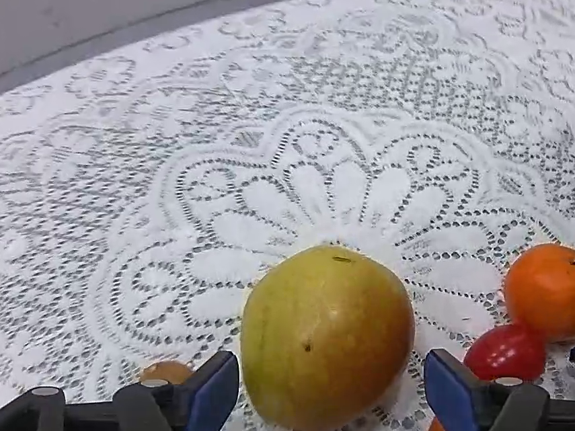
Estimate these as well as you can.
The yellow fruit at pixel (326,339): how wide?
Around 2.3 inches.
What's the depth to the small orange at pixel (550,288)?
Around 7.5 inches.
